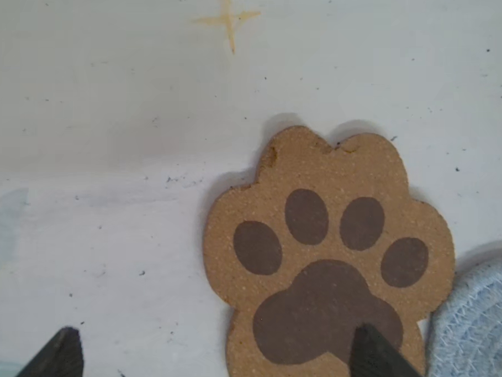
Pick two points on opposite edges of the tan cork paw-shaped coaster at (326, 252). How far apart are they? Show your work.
Real size ≈ 11.8 cm
Opposite edges: (206, 268), (452, 279)
Size in pixels = √((452 − 206)² + (279 − 268)²) = 246 px
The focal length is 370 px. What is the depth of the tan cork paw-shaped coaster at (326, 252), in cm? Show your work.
Distance = focal length × real size ÷ size in pixels = 370 × 11.8 ÷ 246 = 17.7 cm
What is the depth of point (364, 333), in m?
0.092
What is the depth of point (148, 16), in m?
0.185
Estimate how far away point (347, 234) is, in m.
0.175
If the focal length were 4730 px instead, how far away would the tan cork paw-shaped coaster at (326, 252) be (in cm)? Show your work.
Distance = focal length × real size ÷ size in pixels = 4730 × 11.8 ÷ 246 = 226.9 cm
